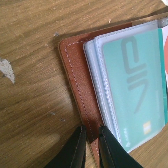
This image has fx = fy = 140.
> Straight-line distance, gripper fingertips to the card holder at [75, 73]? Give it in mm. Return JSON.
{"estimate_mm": 44}
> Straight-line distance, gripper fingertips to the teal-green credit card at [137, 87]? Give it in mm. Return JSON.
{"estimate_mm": 46}
